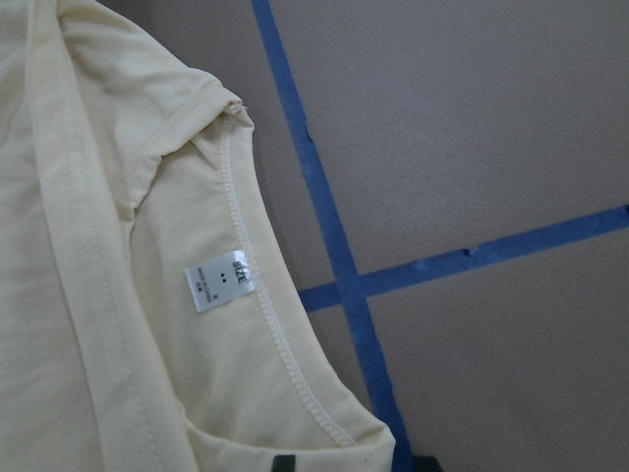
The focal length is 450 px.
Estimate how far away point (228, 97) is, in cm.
23.0
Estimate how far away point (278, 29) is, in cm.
25.7
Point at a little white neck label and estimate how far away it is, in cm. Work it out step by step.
Pixel: (221, 279)
Endpoints: (191, 291), (249, 270)
Span in the image = √((249 − 191)² + (291 − 270)²) = 62 px
Actual span ≈ 2.6 cm
Distance = focal length × actual span ÷ span in the image = 450 × 2.6 ÷ 62 = 18.9 cm
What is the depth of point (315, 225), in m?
0.20
